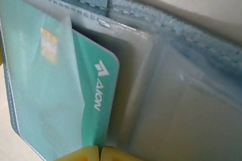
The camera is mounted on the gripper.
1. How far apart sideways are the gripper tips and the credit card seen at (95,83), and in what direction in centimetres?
left 0.2
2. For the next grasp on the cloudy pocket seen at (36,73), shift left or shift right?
left
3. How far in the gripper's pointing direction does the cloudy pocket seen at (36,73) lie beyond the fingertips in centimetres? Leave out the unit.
1.8
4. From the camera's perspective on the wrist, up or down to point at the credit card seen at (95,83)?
up
